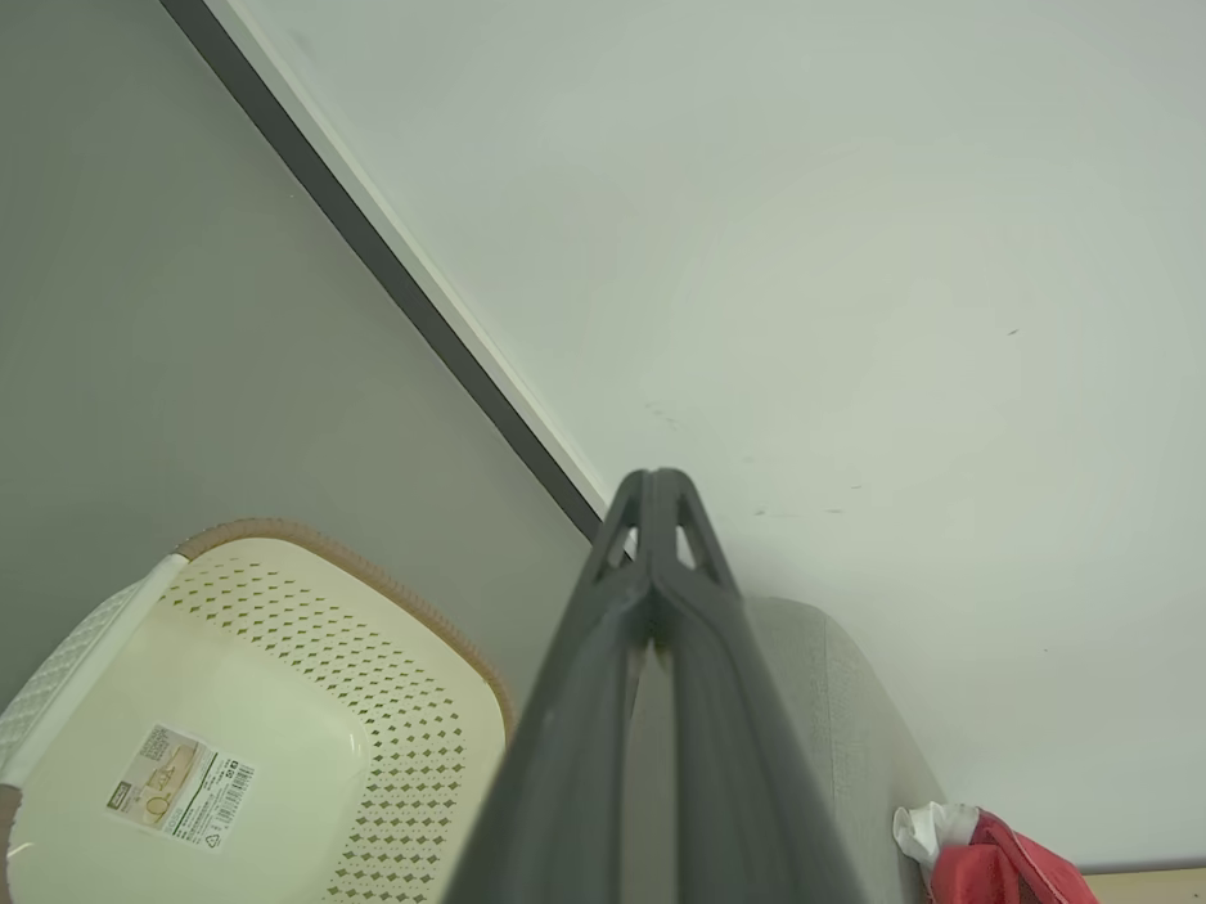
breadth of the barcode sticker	8.1 centimeters
